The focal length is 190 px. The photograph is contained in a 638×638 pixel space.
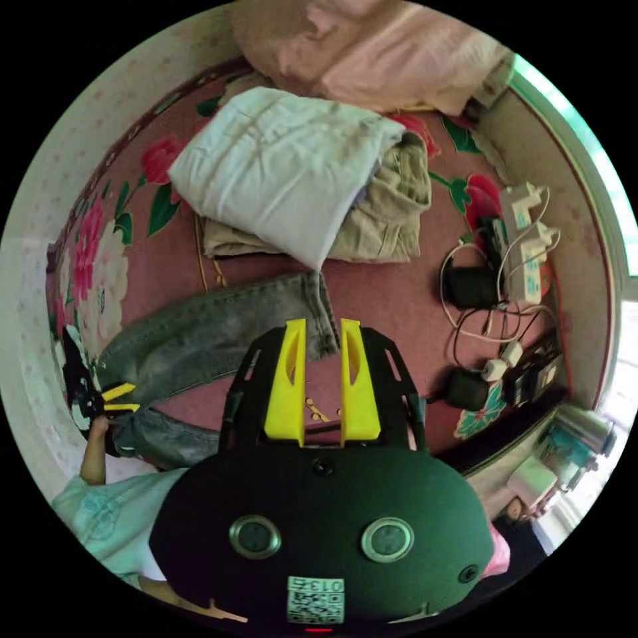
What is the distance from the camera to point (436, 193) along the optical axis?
1.102 feet

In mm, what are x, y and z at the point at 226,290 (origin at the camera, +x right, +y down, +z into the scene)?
(-220, -79, 394)

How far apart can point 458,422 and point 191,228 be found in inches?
35.68

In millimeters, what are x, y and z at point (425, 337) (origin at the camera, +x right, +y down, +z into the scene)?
(226, 26, 369)

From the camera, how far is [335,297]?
14.83 inches

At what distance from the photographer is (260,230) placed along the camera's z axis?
9.66 inches

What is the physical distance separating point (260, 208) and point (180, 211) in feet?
1.346

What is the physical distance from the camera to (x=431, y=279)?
35.6 cm

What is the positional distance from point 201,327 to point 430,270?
21.41 inches

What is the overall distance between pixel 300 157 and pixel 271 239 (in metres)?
0.130

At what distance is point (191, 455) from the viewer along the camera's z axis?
1.514 ft

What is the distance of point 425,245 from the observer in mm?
350

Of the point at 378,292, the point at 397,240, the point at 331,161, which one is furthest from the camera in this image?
the point at 378,292

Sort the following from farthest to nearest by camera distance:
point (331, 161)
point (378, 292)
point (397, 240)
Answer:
1. point (378, 292)
2. point (397, 240)
3. point (331, 161)

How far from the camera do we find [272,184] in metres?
0.210

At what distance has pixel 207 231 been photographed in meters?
0.303

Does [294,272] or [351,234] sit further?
[294,272]

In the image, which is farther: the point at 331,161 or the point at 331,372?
the point at 331,372

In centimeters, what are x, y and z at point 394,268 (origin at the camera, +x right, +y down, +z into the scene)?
(15.3, -11.9, 36.1)

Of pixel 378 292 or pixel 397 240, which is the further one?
pixel 378 292

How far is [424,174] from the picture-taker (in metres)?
0.240

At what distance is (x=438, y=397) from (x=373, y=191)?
1.516 feet

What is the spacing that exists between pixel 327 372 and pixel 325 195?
12.92 inches
